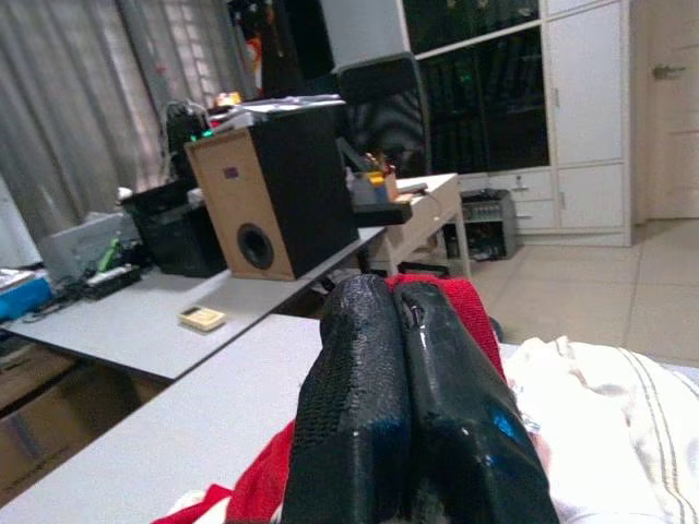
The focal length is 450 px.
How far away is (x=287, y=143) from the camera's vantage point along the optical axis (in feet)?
3.209

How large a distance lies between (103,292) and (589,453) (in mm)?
1256

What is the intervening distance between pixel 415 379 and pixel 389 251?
47.34 inches

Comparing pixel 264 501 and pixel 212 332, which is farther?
pixel 212 332

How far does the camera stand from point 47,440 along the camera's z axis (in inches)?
44.73

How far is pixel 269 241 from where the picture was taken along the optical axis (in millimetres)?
1005

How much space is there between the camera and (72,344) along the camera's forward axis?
0.956 metres

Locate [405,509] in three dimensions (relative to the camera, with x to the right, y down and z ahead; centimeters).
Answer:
(0.7, 3.5, 6.3)

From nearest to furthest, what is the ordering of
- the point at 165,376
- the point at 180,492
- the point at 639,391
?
1. the point at 639,391
2. the point at 180,492
3. the point at 165,376

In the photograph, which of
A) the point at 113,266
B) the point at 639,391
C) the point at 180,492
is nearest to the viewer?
the point at 639,391

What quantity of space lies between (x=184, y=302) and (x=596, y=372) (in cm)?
88.6

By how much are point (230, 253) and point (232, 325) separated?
0.284m

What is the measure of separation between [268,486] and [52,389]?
1.096 m

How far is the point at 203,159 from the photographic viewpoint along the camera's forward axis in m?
1.020

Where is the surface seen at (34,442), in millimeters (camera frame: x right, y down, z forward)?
(-805, 454, 1112)

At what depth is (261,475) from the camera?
0.367 meters

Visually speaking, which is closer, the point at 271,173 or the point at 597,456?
the point at 597,456

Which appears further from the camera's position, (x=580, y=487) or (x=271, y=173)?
(x=271, y=173)

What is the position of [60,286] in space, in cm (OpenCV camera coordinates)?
(-84.9, 6.9, 127.6)

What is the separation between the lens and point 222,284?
1.093 metres

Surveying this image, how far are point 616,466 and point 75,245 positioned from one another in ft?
4.796

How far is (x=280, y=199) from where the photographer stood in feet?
3.170

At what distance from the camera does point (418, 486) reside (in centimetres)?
6.2
